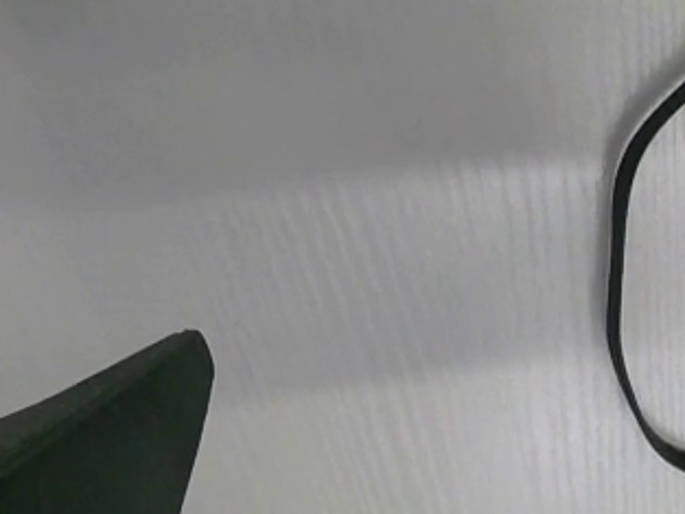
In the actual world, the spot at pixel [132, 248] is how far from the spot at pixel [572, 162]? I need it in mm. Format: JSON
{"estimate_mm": 102}

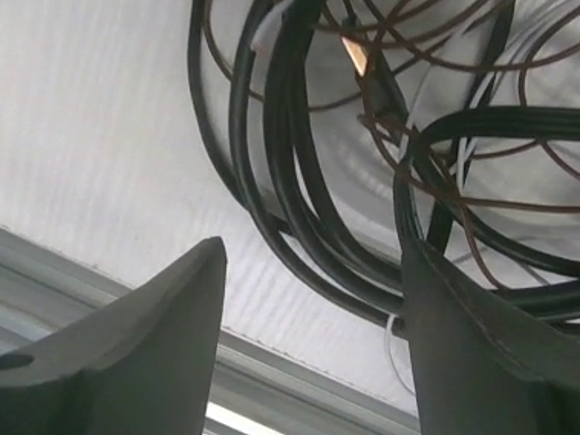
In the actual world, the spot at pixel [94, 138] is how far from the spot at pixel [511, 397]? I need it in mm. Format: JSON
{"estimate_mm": 175}

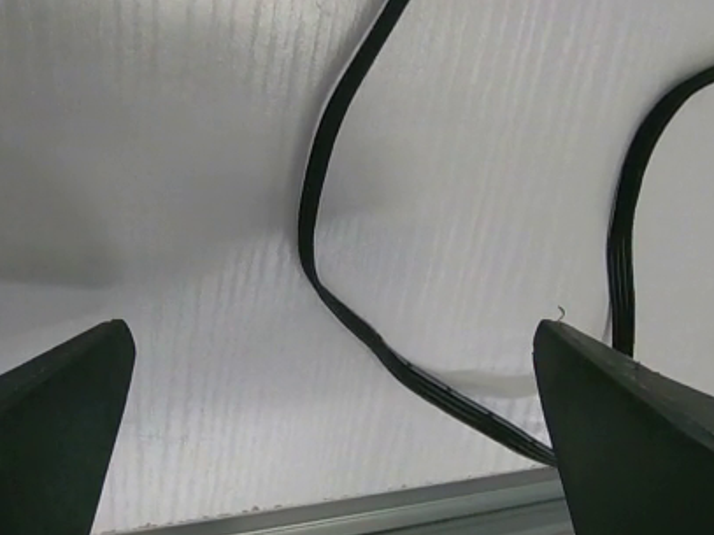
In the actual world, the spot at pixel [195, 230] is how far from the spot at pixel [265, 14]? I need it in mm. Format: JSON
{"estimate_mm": 52}

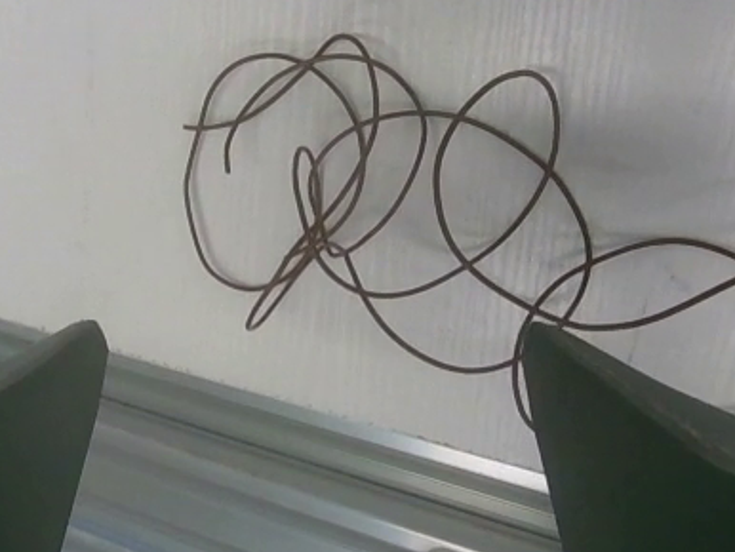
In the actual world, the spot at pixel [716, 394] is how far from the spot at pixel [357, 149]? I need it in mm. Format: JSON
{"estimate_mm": 149}

